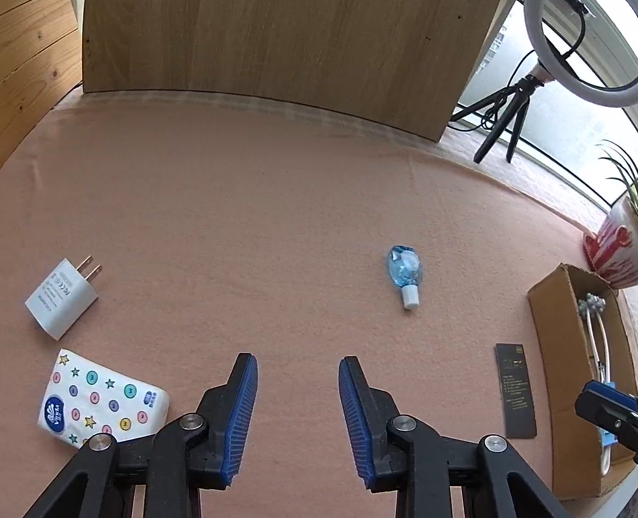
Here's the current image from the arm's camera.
the depth at the white plug at [62, 298]? Reply in plain English.
Answer: 5.9in, roughly.
Pick the nearer of the point at [246, 400] and the point at [470, 387]. Reply in plain English.
Answer: The point at [246, 400], I think.
What is the range offset of the pink desk at [246, 220] behind the tissue pack at [105, 399]? Reply in plain English.
Answer: About 5.1in further away.
The little bottle at [404, 274] is how far from the camera? Reply in plain English.
Answer: 9.9in or so.
